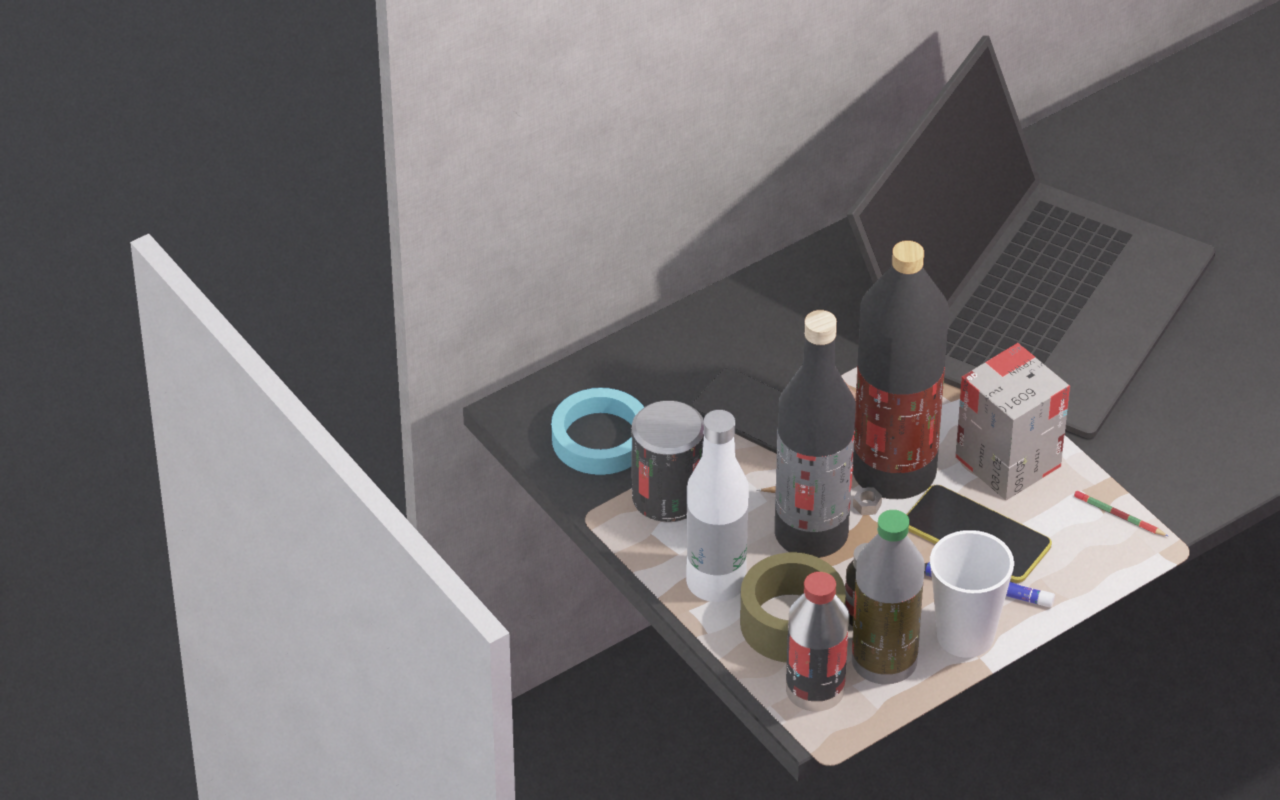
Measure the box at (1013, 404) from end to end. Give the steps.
Real size: about 15.9 cm
Endpoints: (1004, 498), (1019, 344)
Size in the image = sqrt((1019 - 1004)^2 + (498 - 344)^2) = 155 px
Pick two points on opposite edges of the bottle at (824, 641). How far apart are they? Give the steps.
Real size: about 5.6 cm
Endpoints: (788, 640), (846, 643)
Size in the image = sqrt((846 - 788)^2 + (643 - 640)^2) = 58 px
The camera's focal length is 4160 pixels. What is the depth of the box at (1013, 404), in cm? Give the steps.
Depth = focal length * real size / size in the image = 4160 * 15.9 / 155 = 426.7 cm
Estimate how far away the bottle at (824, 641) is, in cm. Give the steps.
Depth = focal length * real size / size in the image = 4160 * 5.6 / 58 = 401.7 cm
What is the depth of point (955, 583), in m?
4.12
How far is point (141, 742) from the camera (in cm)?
487.1
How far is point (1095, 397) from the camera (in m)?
4.35
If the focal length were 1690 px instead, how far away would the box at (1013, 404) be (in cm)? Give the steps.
Depth = focal length * real size / size in the image = 1690 * 15.9 / 155 = 173.4 cm
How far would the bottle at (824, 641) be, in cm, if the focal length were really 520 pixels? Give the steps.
Depth = focal length * real size / size in the image = 520 * 5.6 / 58 = 50.2 cm
